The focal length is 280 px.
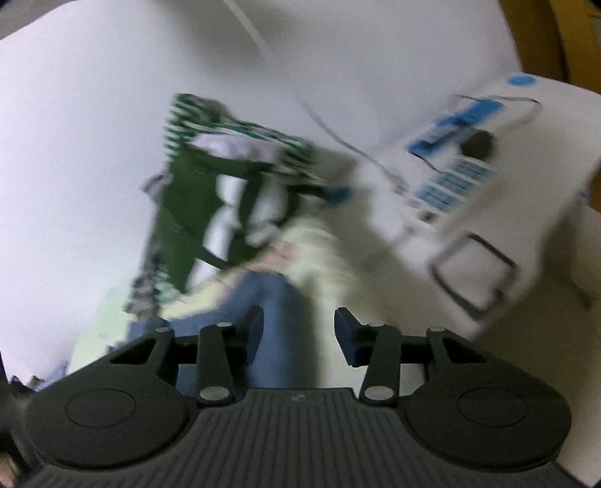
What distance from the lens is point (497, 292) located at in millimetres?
268

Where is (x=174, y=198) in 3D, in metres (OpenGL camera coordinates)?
(-0.196, 0.072, -0.396)

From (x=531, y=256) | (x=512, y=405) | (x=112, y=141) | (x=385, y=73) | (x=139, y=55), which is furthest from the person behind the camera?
(x=385, y=73)

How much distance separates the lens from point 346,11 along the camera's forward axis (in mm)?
451

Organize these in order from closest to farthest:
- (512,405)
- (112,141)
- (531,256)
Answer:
(512,405) → (531,256) → (112,141)

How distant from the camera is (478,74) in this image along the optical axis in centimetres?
58.8

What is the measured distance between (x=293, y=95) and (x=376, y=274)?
0.41 metres

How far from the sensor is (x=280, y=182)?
335 mm

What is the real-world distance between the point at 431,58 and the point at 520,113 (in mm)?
269

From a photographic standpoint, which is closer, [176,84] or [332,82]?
[176,84]

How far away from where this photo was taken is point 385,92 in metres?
0.57

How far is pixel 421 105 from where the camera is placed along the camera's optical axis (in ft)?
1.99

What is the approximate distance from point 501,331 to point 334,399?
0.939 feet

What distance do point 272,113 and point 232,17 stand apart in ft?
0.78

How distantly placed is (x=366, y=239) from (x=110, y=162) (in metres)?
0.56

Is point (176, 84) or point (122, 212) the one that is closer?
point (176, 84)

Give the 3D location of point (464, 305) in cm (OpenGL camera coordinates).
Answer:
(19.3, -7.0, -28.5)

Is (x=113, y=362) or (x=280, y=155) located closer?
(x=113, y=362)

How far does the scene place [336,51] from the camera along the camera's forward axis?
499mm

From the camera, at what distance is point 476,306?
27.5 centimetres

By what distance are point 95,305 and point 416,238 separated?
845mm

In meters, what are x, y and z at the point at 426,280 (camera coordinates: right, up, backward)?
(0.163, -0.046, -0.339)

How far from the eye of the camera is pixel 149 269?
1.671ft
